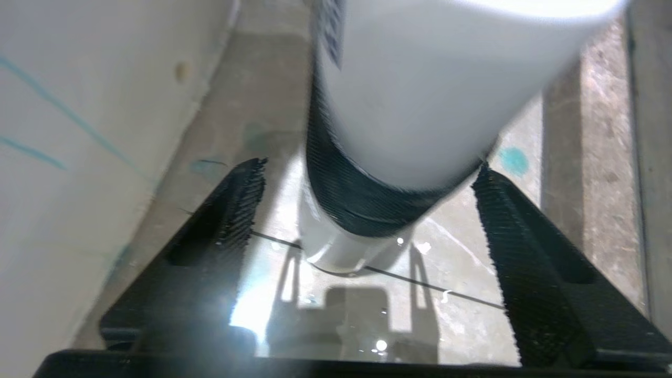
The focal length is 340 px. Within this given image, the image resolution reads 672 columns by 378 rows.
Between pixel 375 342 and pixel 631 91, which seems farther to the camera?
pixel 631 91

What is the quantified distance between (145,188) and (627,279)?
0.369 metres

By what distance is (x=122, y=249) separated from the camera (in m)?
0.247

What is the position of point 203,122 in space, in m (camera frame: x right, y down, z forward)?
(-0.119, -0.060, 0.298)

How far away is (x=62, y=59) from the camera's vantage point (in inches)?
7.10

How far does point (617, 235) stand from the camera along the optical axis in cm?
25.8

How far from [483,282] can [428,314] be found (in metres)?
0.051

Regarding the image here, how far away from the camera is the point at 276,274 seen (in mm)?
242

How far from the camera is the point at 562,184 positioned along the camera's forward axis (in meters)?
0.290

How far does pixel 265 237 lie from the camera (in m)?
0.253

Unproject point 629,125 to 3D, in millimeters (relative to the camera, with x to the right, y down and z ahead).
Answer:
(261, -58, 300)

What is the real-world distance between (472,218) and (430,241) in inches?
1.62

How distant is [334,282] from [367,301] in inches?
1.07

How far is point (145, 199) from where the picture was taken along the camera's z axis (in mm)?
263

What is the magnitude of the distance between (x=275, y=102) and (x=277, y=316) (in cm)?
18.7

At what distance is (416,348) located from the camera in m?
0.232

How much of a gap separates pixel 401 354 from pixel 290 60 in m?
0.277

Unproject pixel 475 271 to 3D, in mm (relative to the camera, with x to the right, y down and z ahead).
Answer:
(104, 62, 255)

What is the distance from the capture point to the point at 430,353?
23.2 cm
